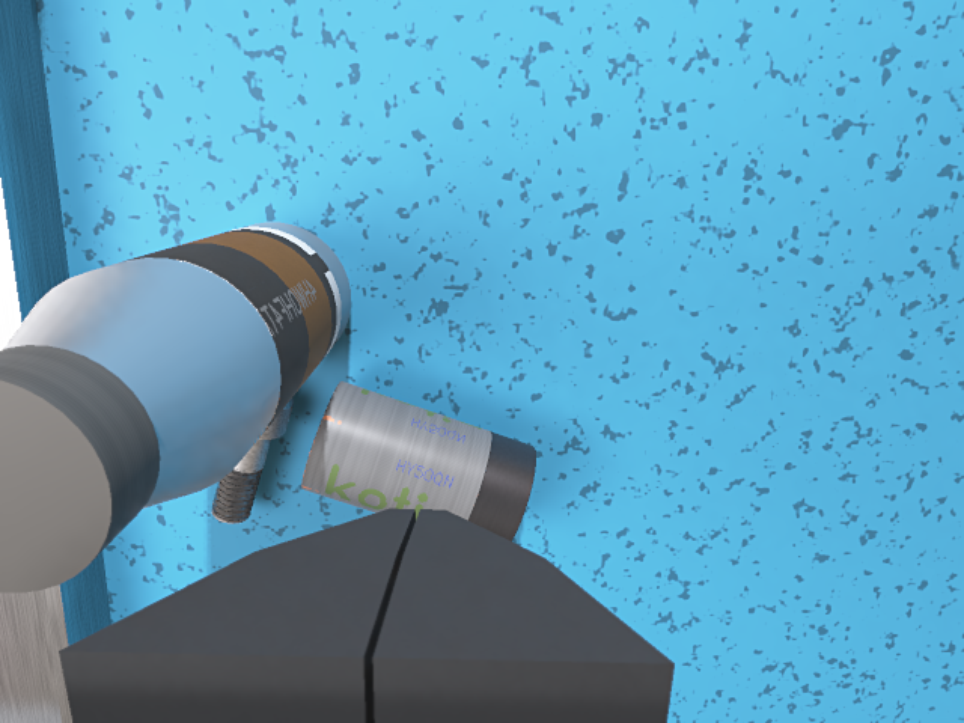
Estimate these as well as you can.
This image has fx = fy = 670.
1. Shift the hand to face the bottle located at 152,386: how much over and up or down in cm? Answer in a sentence.
For a straight-on approach to the bottle located at 152,386, shift the end effector 3.6 centimeters to the left and 3.2 centimeters up.
2. The spot at 104,205 — how much sideways and how much up or down to line up in cm? Answer in a sentence.
The planar move that aligns the end effector with the spot at 104,205 is 9.7 centimeters to the left and 5.1 centimeters up.
3. You're trying to reach the bolt located at 247,475. Move left or right? Answer in a sentence.
Relative to my fingers, the bolt located at 247,475 is on my left.
4. Tell me how far into the scene the bolt located at 247,475 sits, measured from the camera. Use cm. Answer in a sentence.
In camera coordinates, the bolt located at 247,475 has a depth of 20.1 centimeters.
5. to point at the spot at 33,717 how must the gripper move in left right and up down
Use cm. Answer in a sentence.
You point straight at the spot at 33,717 after moving 15.1 centimeters to the left and 13.0 centimeters down.
6. find the forward offset of the spot at 104,205 from the fingertips along the tool axis
Use cm. Answer in a sentence.
Moving straight along its axis, the tool tip reaches the level of the spot at 104,205 after 8.7 centimeters.
7. Are my finger tips less than 3.2 centimeters off from the battery located at 417,461? Reply YES or NO.
NO.
